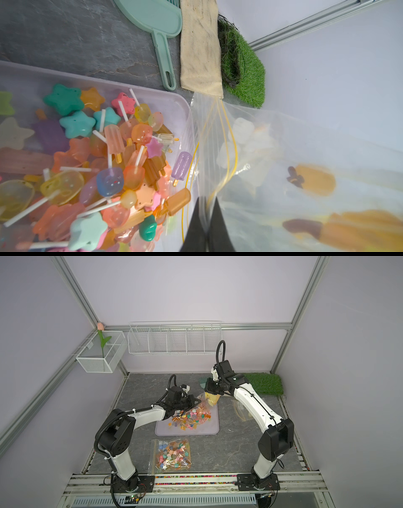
What's the camera's distance to the spot at (78,137)?
12.3 cm
which of the spot at (217,214) and the tray located at (178,104) does the camera see from farther away
the tray located at (178,104)
How far off is the spot at (136,50) from whoever took this picture?
18.5 cm
What is the distance between the camera and the spot at (101,152)?
12.8 cm
